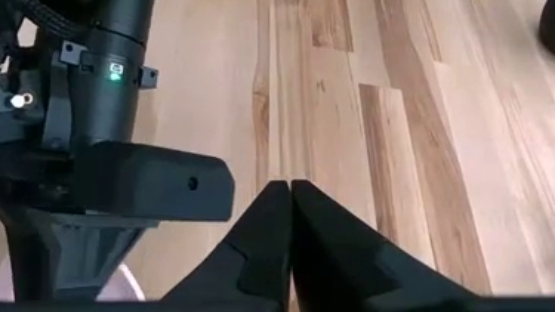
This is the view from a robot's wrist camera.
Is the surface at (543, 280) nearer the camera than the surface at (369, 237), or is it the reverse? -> surface at (369, 237)
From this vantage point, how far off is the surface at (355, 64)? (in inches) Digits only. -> 19.0
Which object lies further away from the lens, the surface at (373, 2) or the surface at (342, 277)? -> surface at (373, 2)
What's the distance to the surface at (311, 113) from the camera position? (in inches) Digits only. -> 17.1
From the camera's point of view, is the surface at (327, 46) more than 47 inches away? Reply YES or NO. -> NO
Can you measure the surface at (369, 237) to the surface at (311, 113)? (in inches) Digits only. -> 14.2
